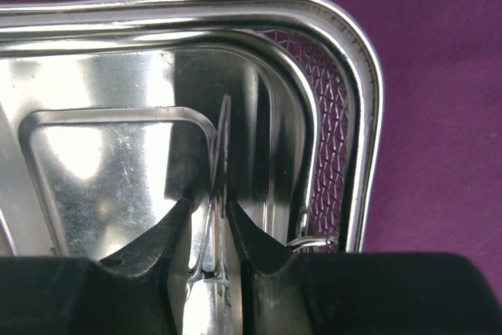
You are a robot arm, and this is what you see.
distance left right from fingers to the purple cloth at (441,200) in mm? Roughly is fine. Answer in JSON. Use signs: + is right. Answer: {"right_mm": 121}
